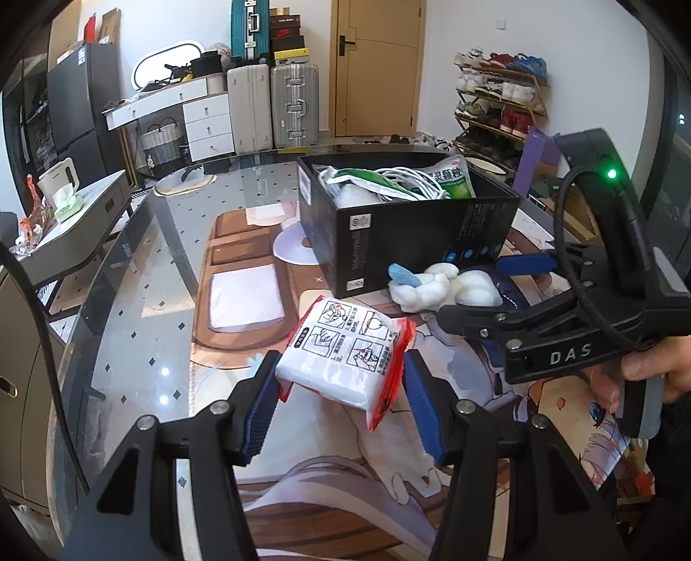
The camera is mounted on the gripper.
Straight-line distance, the point at <451, 234> to the white tissue pack located at <345, 352>: 13.3 cm.
The estimated depth of the point at <476, 432> from the camera is 6.2 cm.
The estimated depth of the point at <542, 232> from the camera is 30.6 cm.
The point at <423, 181> is at a depth of 23.2 cm.
The camera is separated from the white tissue pack located at <345, 352> by 11.2 cm.
The depth of the point at <474, 243> is 20.9 cm.
The z-distance from the camera to the point at <531, 181> is 112.9 cm.
